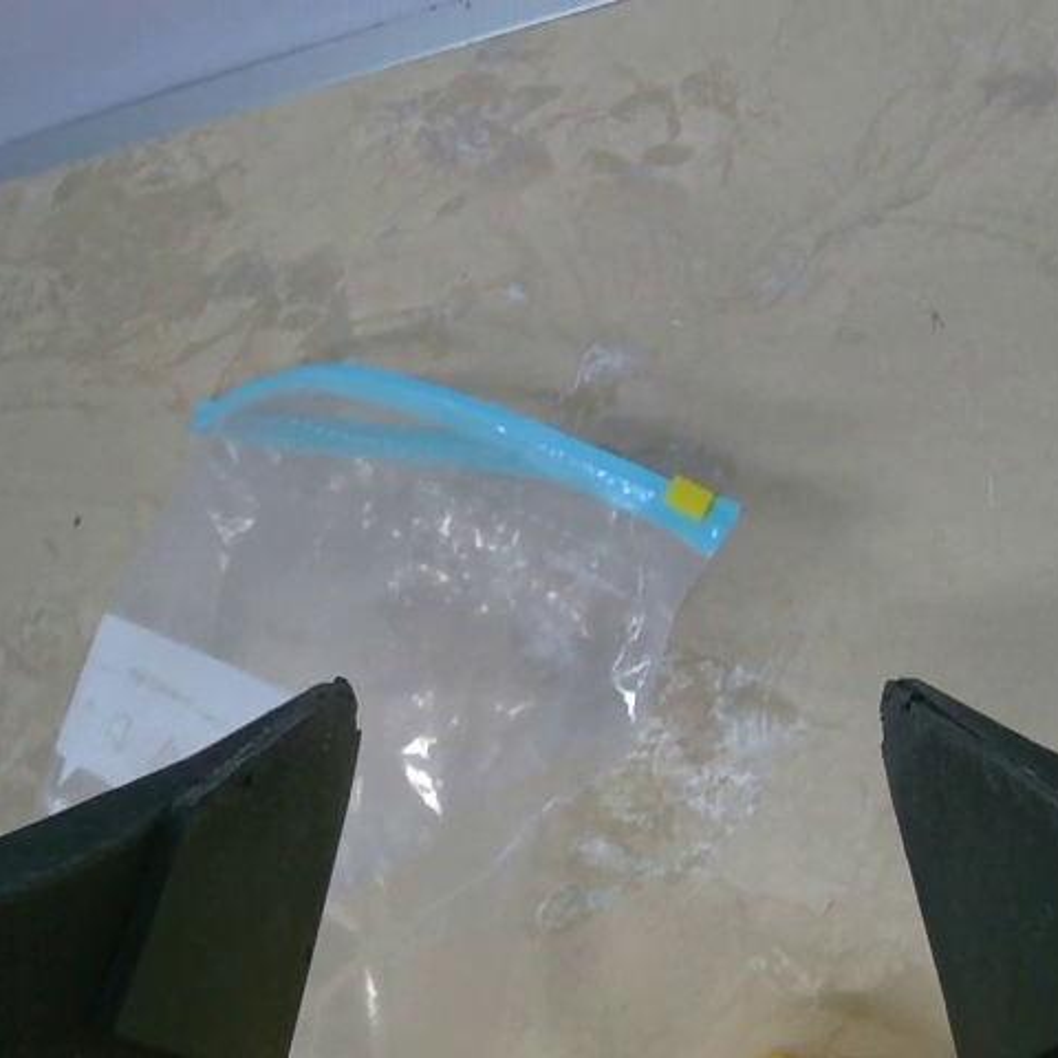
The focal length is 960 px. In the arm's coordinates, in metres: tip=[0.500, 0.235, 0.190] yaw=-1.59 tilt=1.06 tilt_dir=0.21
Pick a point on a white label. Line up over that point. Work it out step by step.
White label: at (162, 699)
Where the gripper would land: (823, 726)
Error right in the picture ≈ -0.150 m
Error up in the picture ≈ 0.005 m
Picture right, in the arm's axes = (cos(yaw), sin(yaw)) = (cos(-1.59), sin(-1.59)) = (-0.019, -1.000)
Picture up, in the arm's axes = (-sin(yaw), cos(yaw)) = (1.000, -0.019)
Move = error right × picture right + error up × picture up = -0.150 × (-0.019, -1.000) + 0.005 × (1.000, -0.019) = (0.008, 0.150) m
Target = tip + move = (0.500, 0.235) + (0.008, 0.150) = (0.508, 0.385) m
Distance to move = √(0.008² + 0.150²) = 0.150 m
Lined up before the move (within 0.02 m)? 0.150 ≥ 0.02, so no
